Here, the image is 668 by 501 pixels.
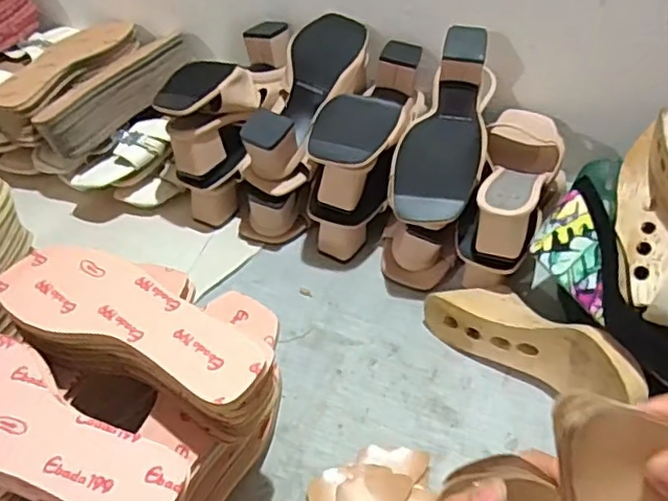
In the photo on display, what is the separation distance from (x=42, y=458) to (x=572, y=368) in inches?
18.04

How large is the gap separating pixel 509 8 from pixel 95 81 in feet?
1.82

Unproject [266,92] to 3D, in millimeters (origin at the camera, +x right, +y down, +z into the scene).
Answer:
(-85, -198, 789)

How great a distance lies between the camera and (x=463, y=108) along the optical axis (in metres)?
0.74

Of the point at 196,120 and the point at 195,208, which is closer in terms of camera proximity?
the point at 196,120

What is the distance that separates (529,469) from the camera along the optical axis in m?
0.29

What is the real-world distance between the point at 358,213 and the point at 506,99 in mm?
252

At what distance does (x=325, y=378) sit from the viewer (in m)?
0.66

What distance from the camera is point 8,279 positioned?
0.52m

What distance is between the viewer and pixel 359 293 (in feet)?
2.42

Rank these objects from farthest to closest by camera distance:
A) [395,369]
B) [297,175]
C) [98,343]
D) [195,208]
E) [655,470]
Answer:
1. [195,208]
2. [297,175]
3. [395,369]
4. [98,343]
5. [655,470]

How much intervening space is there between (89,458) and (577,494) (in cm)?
30.7

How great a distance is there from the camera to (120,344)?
1.577 ft

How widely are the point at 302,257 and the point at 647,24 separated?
1.527 ft

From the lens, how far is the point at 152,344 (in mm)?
473

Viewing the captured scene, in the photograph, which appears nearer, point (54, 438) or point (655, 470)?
point (655, 470)

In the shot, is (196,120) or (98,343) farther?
(196,120)

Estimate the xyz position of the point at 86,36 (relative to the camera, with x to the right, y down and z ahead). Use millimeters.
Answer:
(-358, -310, 908)

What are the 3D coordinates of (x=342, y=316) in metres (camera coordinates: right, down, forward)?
(0.010, 0.075, 0.715)

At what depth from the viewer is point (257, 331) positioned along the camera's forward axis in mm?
552

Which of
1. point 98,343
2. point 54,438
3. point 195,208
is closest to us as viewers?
point 54,438

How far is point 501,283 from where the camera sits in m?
0.71

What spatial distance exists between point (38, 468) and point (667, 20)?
28.38 inches
